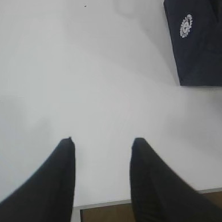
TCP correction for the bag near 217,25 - Right by 14.7 centimetres; up by 1.7 centimetres.
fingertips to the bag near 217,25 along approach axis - 26.1 centimetres.
